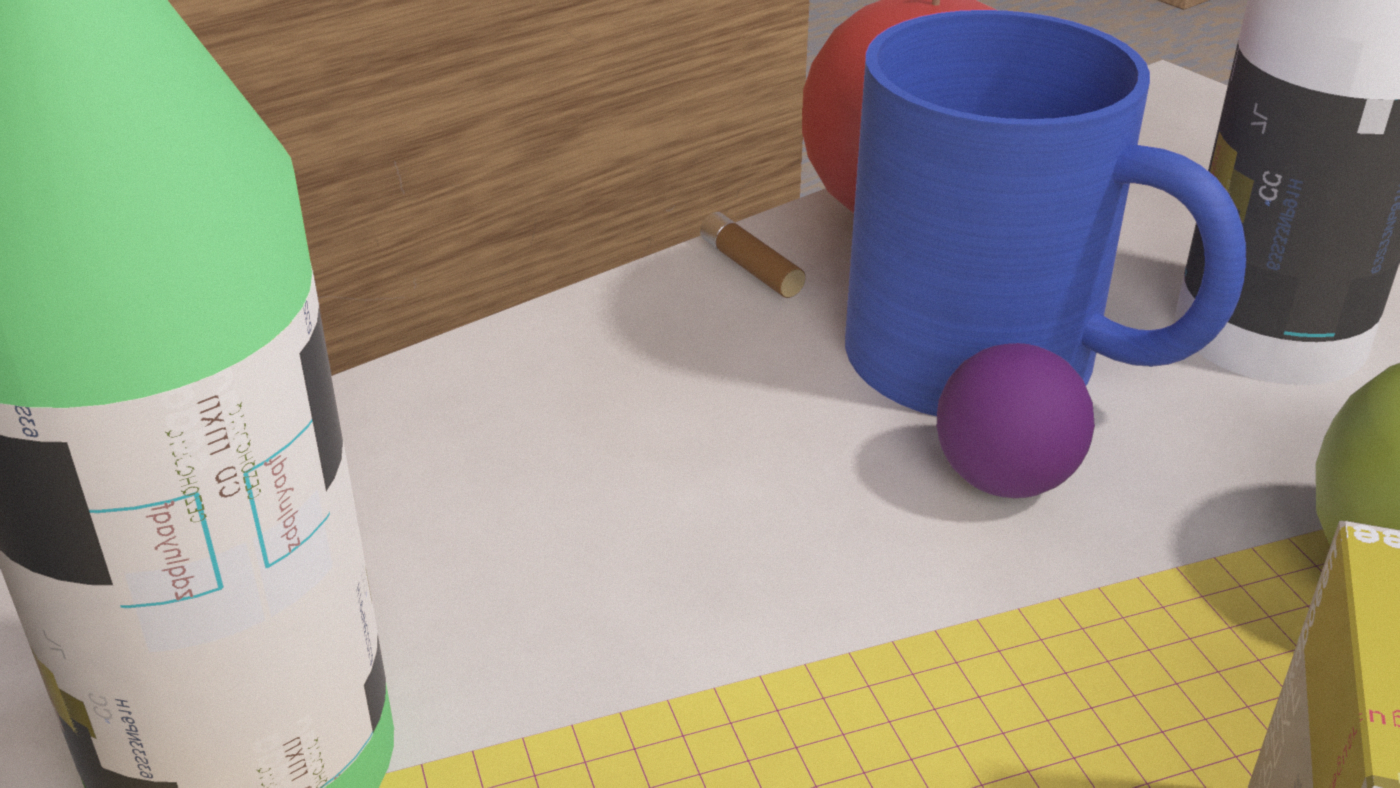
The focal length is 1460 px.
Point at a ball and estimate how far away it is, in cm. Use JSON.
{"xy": [1015, 420], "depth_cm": 35.6}
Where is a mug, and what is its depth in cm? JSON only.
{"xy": [1011, 202], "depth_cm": 36.7}
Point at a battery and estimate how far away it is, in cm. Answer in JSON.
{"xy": [753, 255], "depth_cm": 46.4}
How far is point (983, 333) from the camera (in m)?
0.391
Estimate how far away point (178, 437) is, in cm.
22.7
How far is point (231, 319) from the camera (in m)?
0.224
